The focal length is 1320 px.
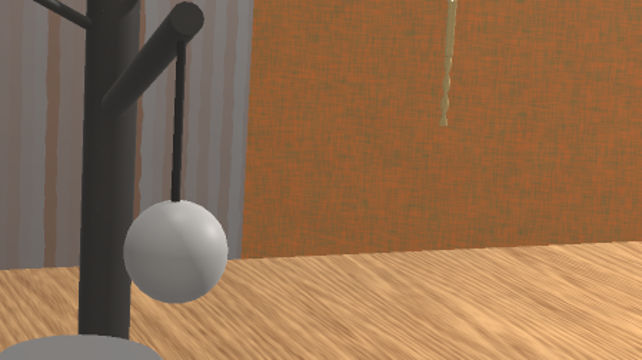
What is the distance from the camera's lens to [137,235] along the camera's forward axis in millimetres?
537

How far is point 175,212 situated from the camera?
1.764ft

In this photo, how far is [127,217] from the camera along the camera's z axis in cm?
68.9

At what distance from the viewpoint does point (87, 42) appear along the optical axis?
671 millimetres

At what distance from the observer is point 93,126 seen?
0.675 m

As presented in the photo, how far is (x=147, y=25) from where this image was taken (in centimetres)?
199.2

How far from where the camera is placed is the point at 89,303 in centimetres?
69.2

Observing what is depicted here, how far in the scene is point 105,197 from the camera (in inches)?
26.78
